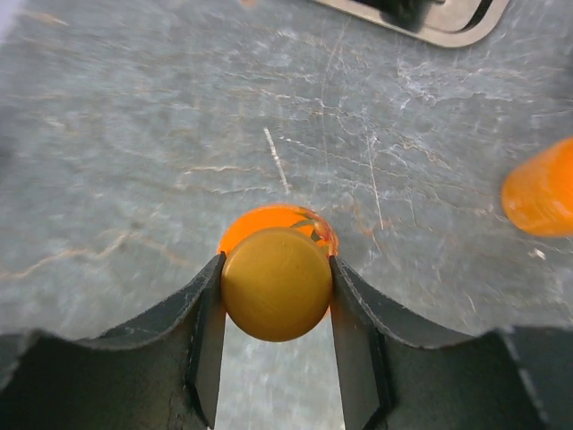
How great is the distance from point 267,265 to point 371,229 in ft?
0.642

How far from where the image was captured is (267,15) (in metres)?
0.346

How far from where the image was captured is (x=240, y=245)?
0.129 m

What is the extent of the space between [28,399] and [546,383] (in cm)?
5.1

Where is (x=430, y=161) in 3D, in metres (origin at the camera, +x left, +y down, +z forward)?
(-0.125, -0.046, 0.300)

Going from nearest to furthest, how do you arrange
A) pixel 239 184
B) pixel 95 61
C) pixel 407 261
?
pixel 407 261, pixel 239 184, pixel 95 61

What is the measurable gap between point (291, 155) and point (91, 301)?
9.69 inches

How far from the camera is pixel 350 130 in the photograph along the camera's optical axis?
12.46 inches

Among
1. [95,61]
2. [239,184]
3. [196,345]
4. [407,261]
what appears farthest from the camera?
[95,61]

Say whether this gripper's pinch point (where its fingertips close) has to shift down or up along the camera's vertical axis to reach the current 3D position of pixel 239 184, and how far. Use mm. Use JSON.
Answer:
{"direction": "up", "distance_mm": 50}

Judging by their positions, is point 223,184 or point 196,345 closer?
point 196,345

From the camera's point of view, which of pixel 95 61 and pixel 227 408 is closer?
pixel 227 408

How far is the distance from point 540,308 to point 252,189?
0.256 metres

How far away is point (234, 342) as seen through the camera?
316 mm

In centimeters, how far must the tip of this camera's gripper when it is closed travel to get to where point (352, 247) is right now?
16.7

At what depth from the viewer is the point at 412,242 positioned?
0.296 meters

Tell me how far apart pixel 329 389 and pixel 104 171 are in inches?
12.01

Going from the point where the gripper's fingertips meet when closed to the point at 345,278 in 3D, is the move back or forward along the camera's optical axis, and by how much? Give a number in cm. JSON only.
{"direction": "back", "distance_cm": 3.3}

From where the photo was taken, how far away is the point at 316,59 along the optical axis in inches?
13.01

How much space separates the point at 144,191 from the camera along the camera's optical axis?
351mm

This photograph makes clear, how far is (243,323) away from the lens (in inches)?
4.91

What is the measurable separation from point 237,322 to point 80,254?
302 millimetres

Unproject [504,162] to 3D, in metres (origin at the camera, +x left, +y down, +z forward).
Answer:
(-0.183, -0.044, 0.288)

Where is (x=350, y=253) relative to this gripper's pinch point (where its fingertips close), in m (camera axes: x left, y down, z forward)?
(-0.059, 0.012, 0.155)

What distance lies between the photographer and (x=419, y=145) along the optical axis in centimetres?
30.3

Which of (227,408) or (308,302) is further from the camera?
(227,408)

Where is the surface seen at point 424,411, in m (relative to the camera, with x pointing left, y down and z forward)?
(-0.023, 0.032, 0.056)
